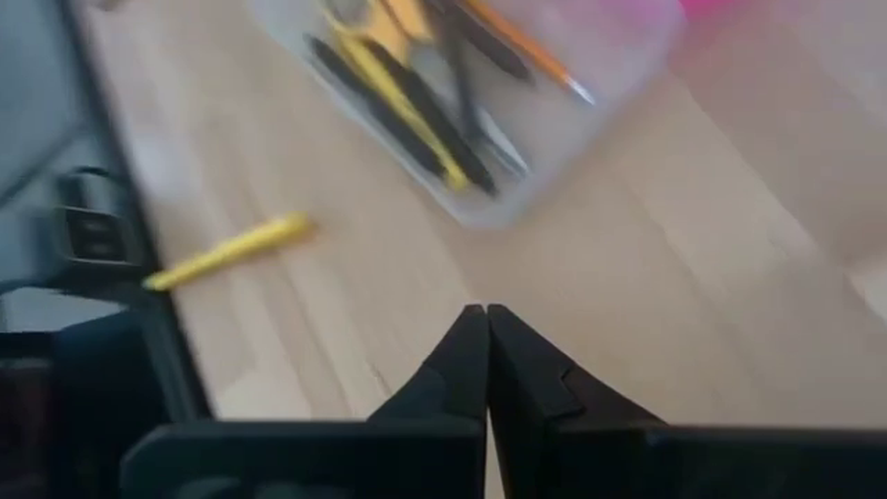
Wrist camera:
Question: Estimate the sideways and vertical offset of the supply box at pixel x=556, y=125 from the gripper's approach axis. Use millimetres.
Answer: It's 47 millimetres to the right and 34 millimetres up in the gripper's frame.

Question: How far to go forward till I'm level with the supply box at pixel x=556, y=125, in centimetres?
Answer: 13.8 centimetres forward.

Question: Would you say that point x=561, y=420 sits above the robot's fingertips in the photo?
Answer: No.

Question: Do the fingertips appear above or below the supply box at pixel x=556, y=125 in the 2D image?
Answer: The fingertips appear below the supply box at pixel x=556, y=125 in the 2D image.

